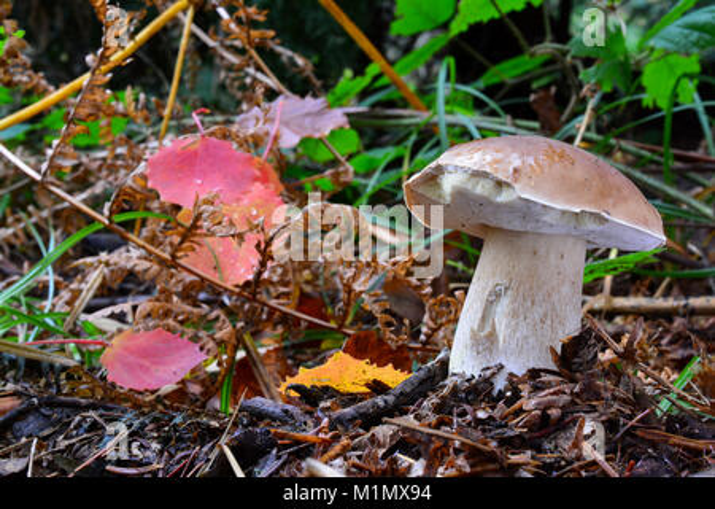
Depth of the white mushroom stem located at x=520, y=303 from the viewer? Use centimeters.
33.5
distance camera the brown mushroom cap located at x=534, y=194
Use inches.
11.6
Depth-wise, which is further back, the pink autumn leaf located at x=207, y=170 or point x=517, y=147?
pink autumn leaf located at x=207, y=170
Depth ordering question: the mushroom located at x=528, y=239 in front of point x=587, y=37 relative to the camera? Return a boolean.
True
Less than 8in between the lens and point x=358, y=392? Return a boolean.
False
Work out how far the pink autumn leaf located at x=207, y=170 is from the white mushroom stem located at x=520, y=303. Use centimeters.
17.4
